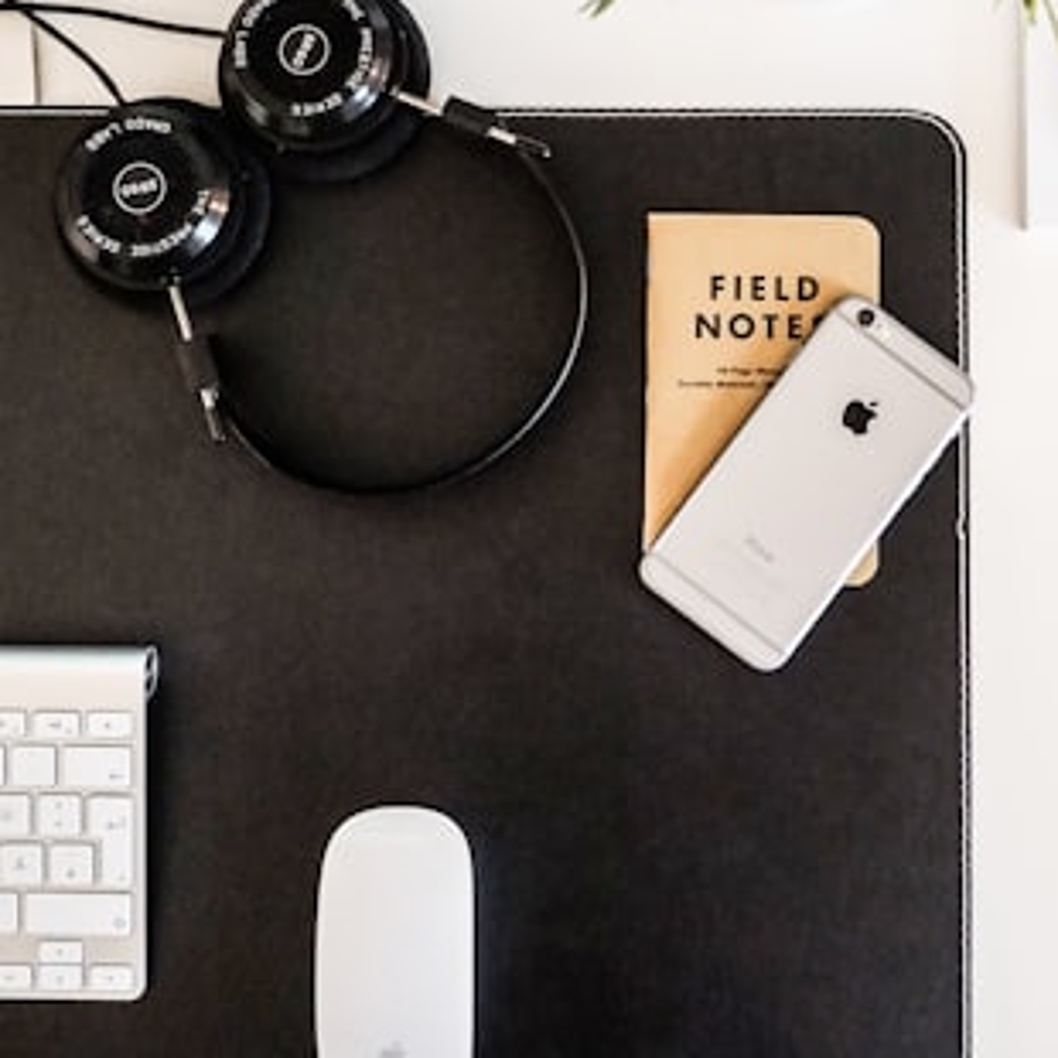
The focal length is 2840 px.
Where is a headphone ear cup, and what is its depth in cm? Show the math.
Pixel: (162, 199)
Opposite edges: (63, 165), (264, 233)
Apparent size = √((264 - 63)² + (233 - 165)²) = 212 px
True size ≈ 7.9 cm
Depth = focal length × true size / apparent size = 2840 × 7.9 / 212 = 105.8 cm
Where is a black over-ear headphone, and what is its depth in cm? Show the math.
Pixel: (288, 124)
Opposite edges: (56, 192), (547, 151)
Apparent size = √((547 - 56)² + (192 - 151)²) = 493 px
True size ≈ 18.4 cm
Depth = focal length × true size / apparent size = 2840 × 18.4 / 493 = 106.0 cm
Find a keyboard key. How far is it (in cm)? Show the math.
Pixel: (76, 912)
Opposite edges: (25, 912), (127, 916)
Apparent size = √((127 - 25)² + (916 - 912)²) = 102 px
True size ≈ 3.8 cm
Depth = focal length × true size / apparent size = 2840 × 3.8 / 102 = 105.8 cm
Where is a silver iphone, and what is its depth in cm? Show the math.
Pixel: (810, 482)
Opposite edges: (701, 626), (916, 336)
Apparent size = √((916 - 701)² + (626 - 336)²) = 361 px
True size ≈ 13.6 cm
Depth = focal length × true size / apparent size = 2840 × 13.6 / 361 = 107.0 cm
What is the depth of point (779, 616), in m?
1.071
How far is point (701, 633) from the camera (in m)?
1.077
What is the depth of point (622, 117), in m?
1.101
